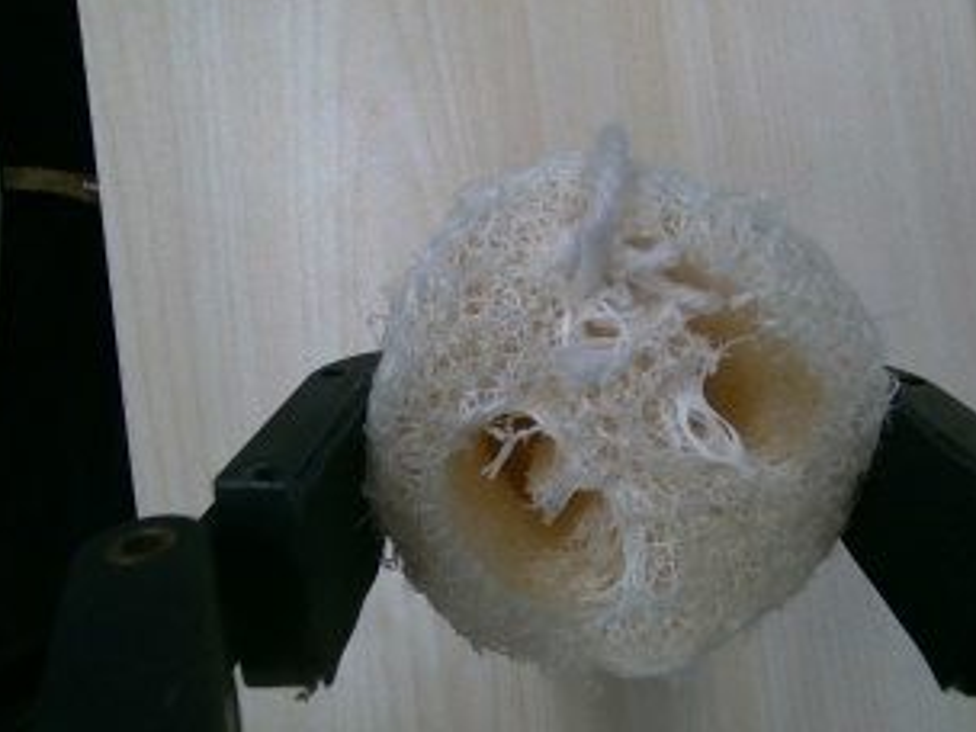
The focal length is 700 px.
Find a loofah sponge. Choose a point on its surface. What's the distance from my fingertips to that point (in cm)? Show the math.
Where the fingertips would meet: pixel (596, 387), depth ≈ 11.2 cm
Loofah sponge: pixel (630, 402), depth ≈ 6.6 cm
Ahead = object depth - fingertip depth = 6.6 - 11.2 = -4.6 cm
Right of the fingertips ≈ 0.0 cm
Down from the fingertips ≈ -0.1 cm
Total distance = √(ahead² + right² + down²) = √((-4.6)² + 0.0² + (-0.1)²) = 4.6 cm
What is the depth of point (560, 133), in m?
0.160
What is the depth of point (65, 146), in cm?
27.8
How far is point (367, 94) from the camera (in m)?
0.163
